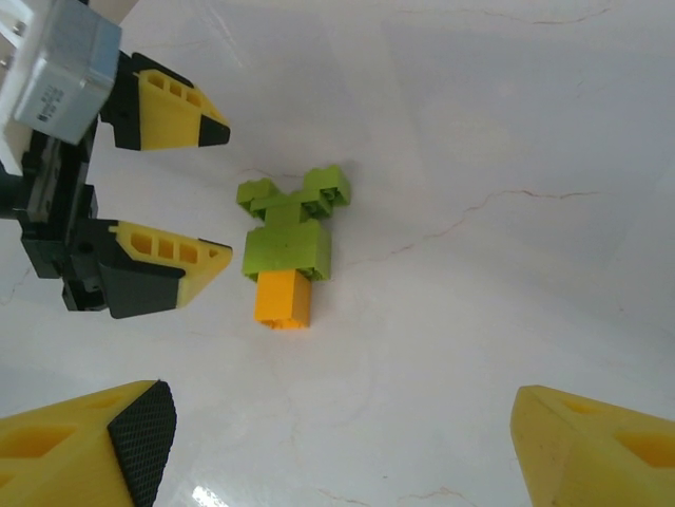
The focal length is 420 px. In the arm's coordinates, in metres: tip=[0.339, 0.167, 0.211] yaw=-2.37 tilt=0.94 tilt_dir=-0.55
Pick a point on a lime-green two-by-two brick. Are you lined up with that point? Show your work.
Lime-green two-by-two brick: pixel (291, 242)
Spot straight below the gripper: (441, 430)
Error right in the picture ≈ -0.098 m
Error up in the picture ≈ 0.134 m
Picture right, in the arm's axes = (cos(yaw), sin(yaw)) = (cos(-2.37), sin(-2.37)) = (-0.717, -0.697)
Picture up, in the arm's axes = (-sin(yaw), cos(yaw)) = (0.697, -0.717)
Move = error right * picture right + error up * picture up = -0.098 * (-0.717, -0.697) + 0.134 * (0.697, -0.717) = (0.164, -0.028) m
Target = tip + move = (0.339, 0.167) + (0.164, -0.028) = (0.503, 0.139) m
Length of the move = sqrt(0.164^2 + (-0.028)^2) = 0.166 m
Lined up (within 0.02 m)? 0.166 >= 0.02, so no
